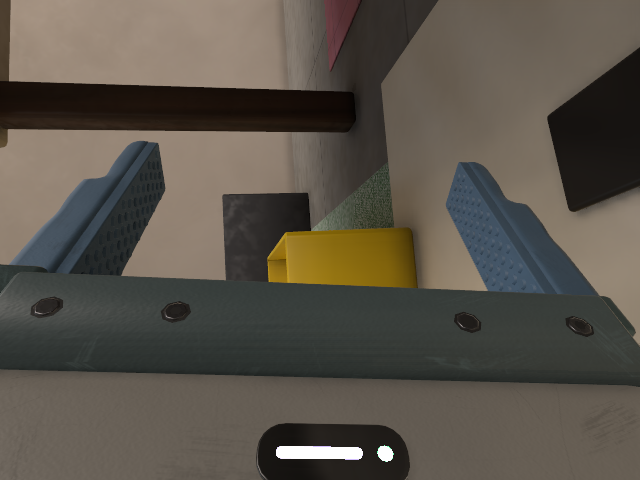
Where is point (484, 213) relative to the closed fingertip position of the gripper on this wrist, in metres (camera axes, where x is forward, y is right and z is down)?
(-0.027, 0.056, 0.016)

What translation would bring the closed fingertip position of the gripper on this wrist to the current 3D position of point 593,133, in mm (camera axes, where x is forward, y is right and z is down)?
(123, 189, -47)

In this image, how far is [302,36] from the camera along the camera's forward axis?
1.386 meters

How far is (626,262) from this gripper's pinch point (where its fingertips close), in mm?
235

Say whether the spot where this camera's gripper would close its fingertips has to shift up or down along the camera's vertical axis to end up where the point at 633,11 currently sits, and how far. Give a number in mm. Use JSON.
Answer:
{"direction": "up", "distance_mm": 117}

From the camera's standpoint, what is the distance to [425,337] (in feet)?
0.232

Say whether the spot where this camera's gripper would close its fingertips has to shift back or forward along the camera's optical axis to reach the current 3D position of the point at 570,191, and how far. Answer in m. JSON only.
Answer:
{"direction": "forward", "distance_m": 0.144}

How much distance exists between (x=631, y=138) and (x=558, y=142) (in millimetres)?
59

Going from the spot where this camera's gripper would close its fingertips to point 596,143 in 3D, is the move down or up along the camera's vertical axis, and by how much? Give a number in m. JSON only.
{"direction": "up", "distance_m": 0.040}

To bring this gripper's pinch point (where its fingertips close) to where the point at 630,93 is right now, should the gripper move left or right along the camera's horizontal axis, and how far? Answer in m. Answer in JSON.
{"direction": "right", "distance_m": 0.193}

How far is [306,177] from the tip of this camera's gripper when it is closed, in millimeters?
1278

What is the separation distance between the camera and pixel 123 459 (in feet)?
0.165

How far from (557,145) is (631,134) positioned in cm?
6.0

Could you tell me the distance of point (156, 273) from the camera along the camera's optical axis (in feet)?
5.013

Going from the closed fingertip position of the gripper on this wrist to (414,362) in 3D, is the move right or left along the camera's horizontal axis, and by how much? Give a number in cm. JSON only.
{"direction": "right", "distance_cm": 1.9}

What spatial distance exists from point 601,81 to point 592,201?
79mm

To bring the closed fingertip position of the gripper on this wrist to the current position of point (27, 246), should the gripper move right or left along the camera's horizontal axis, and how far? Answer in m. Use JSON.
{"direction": "left", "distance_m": 0.066}

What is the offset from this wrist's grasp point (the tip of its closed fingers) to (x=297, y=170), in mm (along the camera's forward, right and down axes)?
(1442, -82, -240)

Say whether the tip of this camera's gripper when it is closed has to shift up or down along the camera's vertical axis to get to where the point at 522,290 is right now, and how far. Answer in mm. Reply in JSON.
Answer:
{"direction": "down", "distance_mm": 38}

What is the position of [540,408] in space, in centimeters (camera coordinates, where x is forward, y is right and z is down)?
(6.1, 3.2, 2.4)
